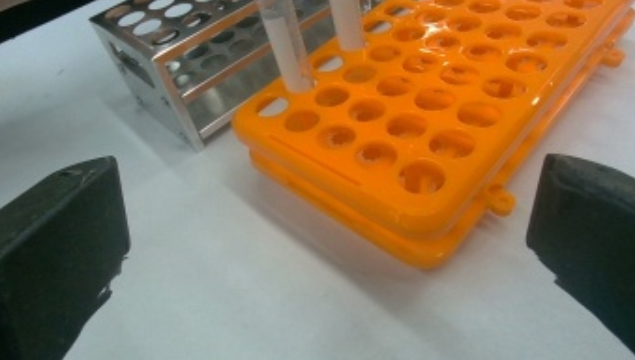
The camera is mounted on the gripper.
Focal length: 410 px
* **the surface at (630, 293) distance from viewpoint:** 63 mm
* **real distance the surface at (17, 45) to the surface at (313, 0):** 380 mm
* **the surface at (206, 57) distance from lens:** 257 mm
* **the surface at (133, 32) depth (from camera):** 244 mm
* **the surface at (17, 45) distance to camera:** 450 mm
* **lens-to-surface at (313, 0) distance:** 295 mm
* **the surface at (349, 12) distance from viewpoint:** 219 mm
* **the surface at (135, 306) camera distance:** 199 mm
